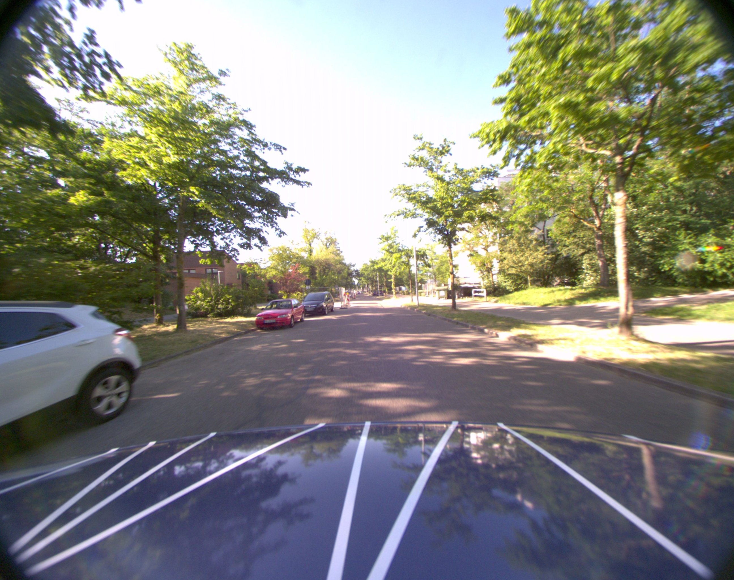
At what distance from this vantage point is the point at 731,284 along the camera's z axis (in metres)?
12.2

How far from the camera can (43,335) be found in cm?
299

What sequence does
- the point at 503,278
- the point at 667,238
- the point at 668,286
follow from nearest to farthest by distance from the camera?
the point at 668,286, the point at 667,238, the point at 503,278

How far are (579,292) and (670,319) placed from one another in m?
7.84

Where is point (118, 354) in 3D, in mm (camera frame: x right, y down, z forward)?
(-3605, 886, 3718)

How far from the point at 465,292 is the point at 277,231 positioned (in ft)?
68.3

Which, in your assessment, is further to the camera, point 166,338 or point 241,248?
point 241,248

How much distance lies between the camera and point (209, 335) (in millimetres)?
10493

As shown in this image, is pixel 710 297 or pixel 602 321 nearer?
pixel 602 321

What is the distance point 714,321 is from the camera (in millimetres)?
8007

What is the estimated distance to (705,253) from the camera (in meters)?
12.4

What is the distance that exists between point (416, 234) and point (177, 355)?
11.8 meters

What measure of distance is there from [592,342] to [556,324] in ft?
12.0

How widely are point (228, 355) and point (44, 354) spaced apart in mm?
4929

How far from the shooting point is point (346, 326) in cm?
1213

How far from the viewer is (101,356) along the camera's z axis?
3439mm

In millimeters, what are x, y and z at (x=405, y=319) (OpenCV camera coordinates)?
(2119, 1507, 14556)

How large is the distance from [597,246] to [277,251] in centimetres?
3860

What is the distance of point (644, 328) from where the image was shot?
8028 mm

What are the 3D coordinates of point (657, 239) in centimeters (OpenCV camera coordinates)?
(1709, -314, 1524)

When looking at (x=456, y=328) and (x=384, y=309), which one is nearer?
(x=456, y=328)

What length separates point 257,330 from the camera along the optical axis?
38.4ft

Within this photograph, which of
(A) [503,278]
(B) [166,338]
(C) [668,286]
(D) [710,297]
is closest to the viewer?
(B) [166,338]
